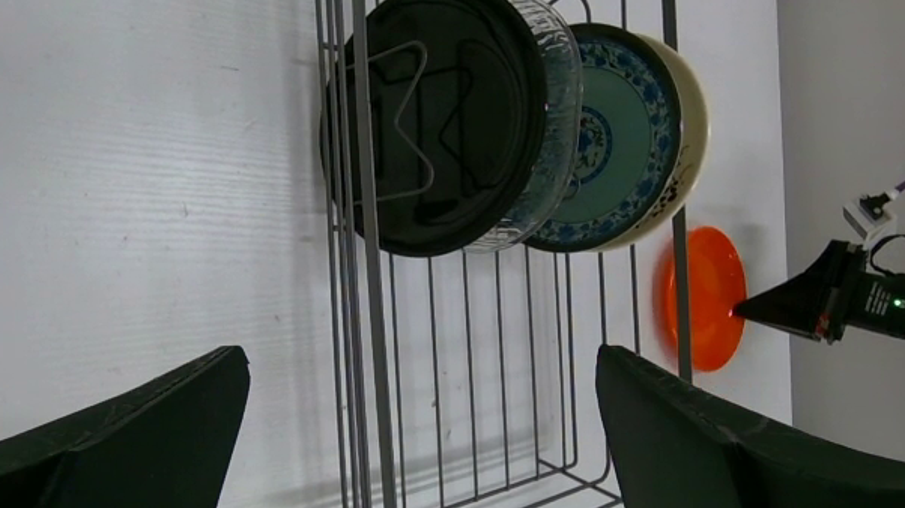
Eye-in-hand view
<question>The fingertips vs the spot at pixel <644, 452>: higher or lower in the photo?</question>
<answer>The fingertips are higher in the photo.</answer>
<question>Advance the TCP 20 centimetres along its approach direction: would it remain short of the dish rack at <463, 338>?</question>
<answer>nope</answer>
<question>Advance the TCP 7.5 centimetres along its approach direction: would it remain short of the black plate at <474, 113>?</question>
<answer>yep</answer>
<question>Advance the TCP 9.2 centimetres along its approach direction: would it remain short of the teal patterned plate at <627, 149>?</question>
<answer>yep</answer>
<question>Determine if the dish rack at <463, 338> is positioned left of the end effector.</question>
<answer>nope</answer>
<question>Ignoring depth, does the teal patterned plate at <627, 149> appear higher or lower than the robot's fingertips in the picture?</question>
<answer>The teal patterned plate at <627, 149> is higher in the picture.</answer>
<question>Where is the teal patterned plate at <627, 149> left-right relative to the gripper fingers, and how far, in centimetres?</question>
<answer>12.8 centimetres to the right, approximately.</answer>
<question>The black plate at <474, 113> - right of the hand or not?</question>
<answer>yep</answer>
